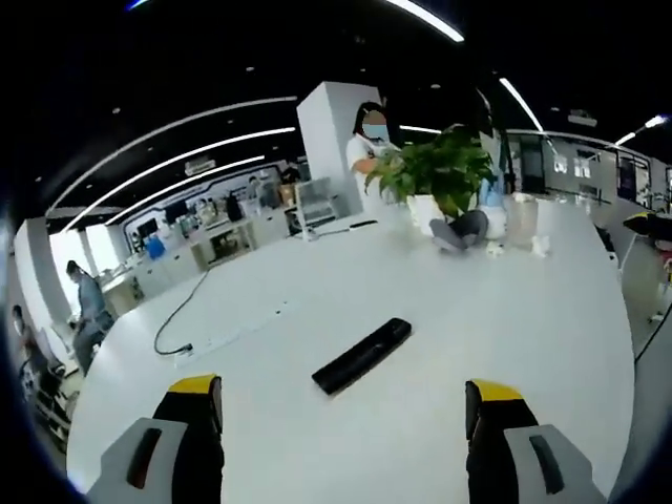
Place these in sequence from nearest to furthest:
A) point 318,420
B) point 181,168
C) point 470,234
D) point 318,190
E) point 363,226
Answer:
1. point 318,420
2. point 470,234
3. point 363,226
4. point 318,190
5. point 181,168

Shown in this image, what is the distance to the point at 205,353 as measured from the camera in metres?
0.33

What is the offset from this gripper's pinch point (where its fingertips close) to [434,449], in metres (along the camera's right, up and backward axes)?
(0.081, -0.113, -0.018)

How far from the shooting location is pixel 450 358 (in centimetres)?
23.8

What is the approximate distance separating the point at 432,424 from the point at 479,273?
323mm

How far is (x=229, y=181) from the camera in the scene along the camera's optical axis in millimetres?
4193

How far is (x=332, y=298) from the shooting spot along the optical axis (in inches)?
16.93

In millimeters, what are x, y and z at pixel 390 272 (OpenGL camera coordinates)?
(92, -4, -482)

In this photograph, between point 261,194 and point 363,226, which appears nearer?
point 363,226

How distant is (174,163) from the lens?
336.6 centimetres

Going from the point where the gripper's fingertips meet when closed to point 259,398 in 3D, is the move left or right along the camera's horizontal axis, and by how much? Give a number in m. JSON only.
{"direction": "left", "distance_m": 0.110}

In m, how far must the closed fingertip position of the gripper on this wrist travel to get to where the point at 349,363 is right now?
0.15

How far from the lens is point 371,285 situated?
1.465 feet

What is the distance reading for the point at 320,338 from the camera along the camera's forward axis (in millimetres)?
328

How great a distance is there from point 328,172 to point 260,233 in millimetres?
1512

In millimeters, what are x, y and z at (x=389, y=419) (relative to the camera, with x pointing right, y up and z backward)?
(41, -151, -186)

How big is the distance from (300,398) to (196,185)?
5327mm

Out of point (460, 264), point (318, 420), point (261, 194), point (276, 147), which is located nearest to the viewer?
point (318, 420)

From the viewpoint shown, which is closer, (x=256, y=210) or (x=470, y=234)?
(x=470, y=234)

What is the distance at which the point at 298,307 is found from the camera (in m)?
0.42

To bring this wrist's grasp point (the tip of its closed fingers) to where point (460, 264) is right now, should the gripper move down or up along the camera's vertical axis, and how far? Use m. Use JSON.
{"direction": "up", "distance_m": 0.065}

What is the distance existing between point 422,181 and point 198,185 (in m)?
5.10

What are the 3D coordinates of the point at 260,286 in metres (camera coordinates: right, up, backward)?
(-0.230, -0.041, -0.553)

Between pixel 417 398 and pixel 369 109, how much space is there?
147.2 centimetres

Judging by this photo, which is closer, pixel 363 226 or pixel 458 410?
pixel 458 410

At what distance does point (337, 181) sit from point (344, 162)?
0.33 m

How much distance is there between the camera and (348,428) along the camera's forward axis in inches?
7.27
